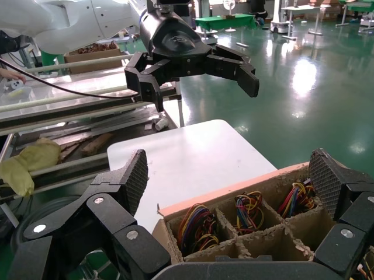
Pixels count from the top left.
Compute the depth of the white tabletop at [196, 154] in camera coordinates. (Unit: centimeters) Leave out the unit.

103.6

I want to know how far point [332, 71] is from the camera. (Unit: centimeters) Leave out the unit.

397.2

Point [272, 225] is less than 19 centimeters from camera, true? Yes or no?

no

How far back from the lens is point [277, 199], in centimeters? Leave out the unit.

52.1

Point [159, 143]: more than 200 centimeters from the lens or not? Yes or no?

no

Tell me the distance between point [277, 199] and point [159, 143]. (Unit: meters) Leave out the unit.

0.697

